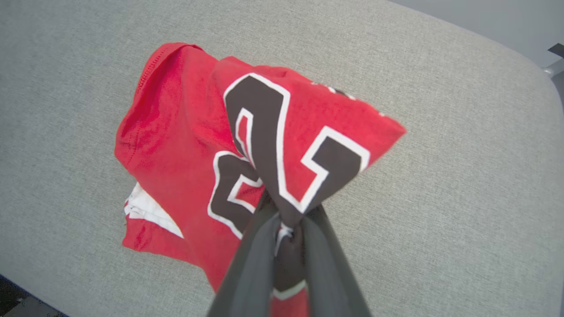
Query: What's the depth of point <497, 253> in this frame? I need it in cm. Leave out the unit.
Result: 20.7
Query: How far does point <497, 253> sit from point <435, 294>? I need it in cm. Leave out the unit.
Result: 8.0
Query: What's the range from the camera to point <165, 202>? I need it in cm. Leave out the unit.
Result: 15.8
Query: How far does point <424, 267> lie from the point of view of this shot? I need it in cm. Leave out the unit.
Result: 20.0
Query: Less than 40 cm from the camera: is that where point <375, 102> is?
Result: Yes.
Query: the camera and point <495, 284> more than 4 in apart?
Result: Yes.
